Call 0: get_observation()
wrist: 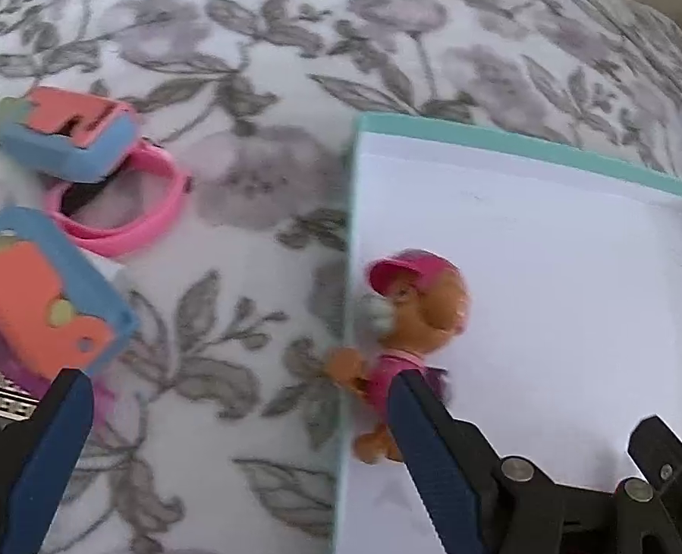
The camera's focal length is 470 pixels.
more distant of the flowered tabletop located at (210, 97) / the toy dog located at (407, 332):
the flowered tabletop
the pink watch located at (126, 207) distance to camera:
7.7 inches
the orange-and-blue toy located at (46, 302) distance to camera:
5.2 inches
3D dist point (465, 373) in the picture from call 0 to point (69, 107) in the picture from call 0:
8.5 inches
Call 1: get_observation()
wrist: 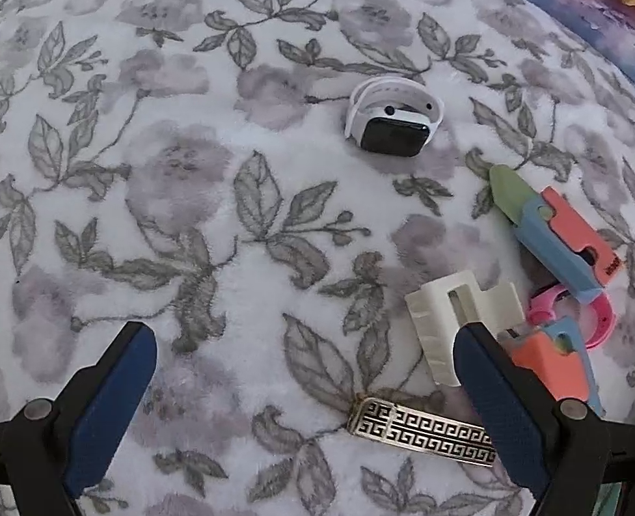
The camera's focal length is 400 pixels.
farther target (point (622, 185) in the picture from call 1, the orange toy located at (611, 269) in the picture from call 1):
point (622, 185) in the picture from call 1
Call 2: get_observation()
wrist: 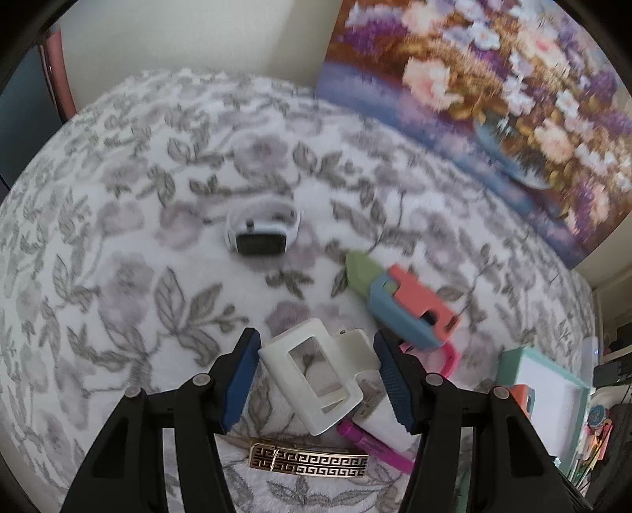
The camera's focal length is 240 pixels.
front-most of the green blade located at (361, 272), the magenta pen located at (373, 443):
the magenta pen
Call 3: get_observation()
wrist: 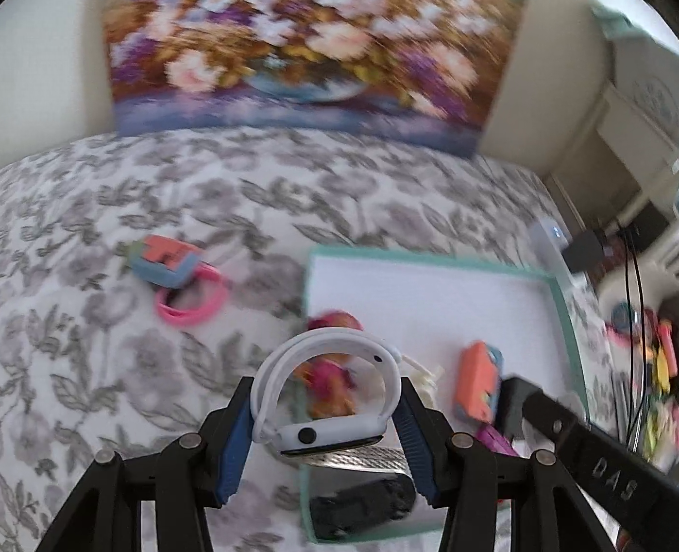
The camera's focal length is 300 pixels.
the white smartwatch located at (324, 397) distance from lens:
7.3 inches
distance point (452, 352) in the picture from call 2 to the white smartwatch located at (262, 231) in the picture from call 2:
7.1 inches
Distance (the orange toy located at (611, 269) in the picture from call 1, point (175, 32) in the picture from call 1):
13.0 inches
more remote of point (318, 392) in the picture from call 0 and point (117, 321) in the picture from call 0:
point (318, 392) in the picture from call 0
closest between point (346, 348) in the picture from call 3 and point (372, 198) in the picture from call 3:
point (346, 348) in the picture from call 3
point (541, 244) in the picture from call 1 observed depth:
7.9 inches
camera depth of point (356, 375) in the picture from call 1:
7.7 inches
